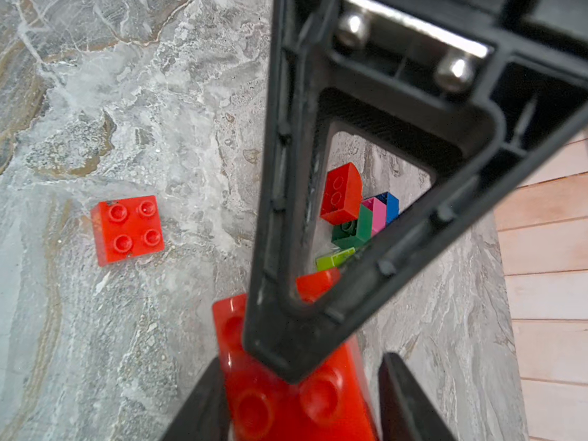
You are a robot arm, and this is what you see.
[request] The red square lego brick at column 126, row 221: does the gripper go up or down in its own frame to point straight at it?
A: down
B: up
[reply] A
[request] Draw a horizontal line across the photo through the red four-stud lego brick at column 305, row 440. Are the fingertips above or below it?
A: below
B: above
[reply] B
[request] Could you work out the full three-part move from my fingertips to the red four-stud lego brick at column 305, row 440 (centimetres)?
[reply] Left: 0.1 cm; down: 0.1 cm; back: 1.5 cm
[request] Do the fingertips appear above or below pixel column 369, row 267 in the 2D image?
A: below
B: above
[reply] A
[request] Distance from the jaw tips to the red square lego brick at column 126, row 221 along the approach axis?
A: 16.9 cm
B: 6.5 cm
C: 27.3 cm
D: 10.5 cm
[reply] D
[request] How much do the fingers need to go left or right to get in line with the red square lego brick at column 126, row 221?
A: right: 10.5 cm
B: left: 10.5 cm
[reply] B
